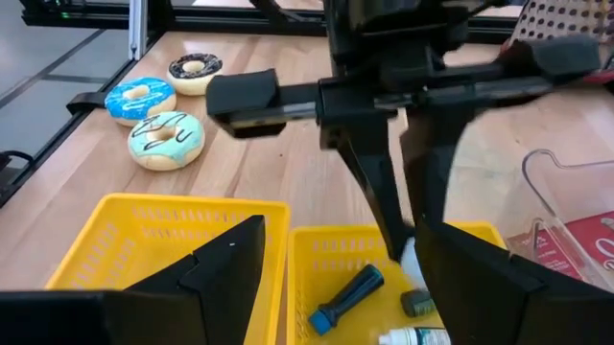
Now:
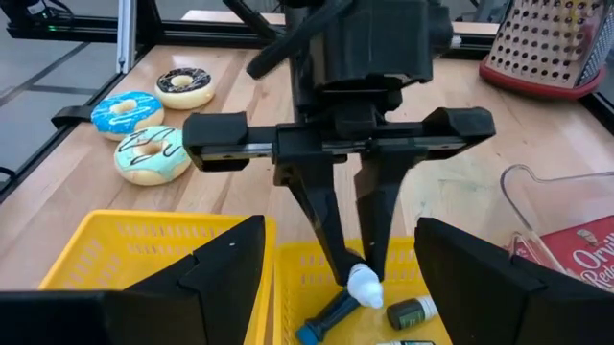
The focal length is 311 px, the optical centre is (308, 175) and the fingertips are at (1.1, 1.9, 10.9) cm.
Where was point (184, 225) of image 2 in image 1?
[198, 209]
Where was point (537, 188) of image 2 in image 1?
[559, 174]
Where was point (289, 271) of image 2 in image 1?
[302, 257]
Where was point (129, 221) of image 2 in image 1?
[143, 205]
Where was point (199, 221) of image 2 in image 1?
[212, 205]
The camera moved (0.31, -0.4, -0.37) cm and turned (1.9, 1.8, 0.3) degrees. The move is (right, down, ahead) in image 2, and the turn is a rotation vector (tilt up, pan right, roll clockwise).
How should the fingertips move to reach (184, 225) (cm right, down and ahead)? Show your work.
Same point in image 1: (198, 209)
Lens distortion: small
Corrected for the turn = (198, 209) rotated by (-1.9, -1.8, -0.3) degrees = (187, 221)
Disparity in y = 221 − 225 = -4 px, too small to triangulate
Depth by eye ≈ 24.8 cm
Right of the camera = (x − centre x) × depth / focal length = (184 − 308) × 24.8 / 311 = -9.9 cm
Down from the camera = (y − centre y) × depth / focal length = (225 − 175) × 24.8 / 311 = 4.0 cm
Offset = (right, down, depth) − fingertips = (-9.9, 4.0, 24.8) − (1.1, 1.9, 10.9) = (-11.0, 2.1, 13.9) cm
Would closing now pinch that exact spot? no
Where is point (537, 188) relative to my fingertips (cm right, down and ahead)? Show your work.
Same point in image 1: (559, 174)
Lens distortion: small
Corrected for the turn = (559, 174) rotated by (-1.9, -1.8, -0.3) degrees = (543, 183)
Disparity in x = 543 − 537 = 6 px, too small to triangulate
Depth by eye ≈ 25.3 cm
Right of the camera ≈ 18.8 cm
Down from the camera ≈ 1.1 cm
Offset = (right, down, depth) − fingertips = (18.8, 1.1, 25.3) − (1.1, 1.9, 10.9) = (17.7, -0.8, 14.4) cm
Would closing now pinch that exact spot? no
